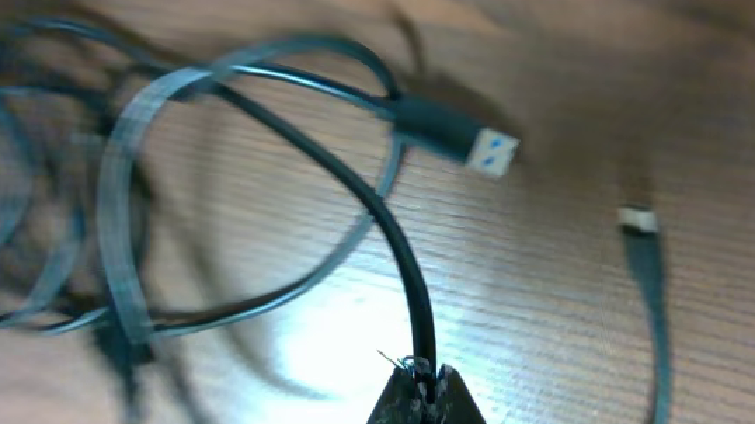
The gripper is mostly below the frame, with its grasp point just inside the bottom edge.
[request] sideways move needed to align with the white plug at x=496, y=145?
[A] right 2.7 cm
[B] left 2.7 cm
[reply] A
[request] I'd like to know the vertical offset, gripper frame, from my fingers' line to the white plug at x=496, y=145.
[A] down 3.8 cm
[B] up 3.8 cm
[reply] B
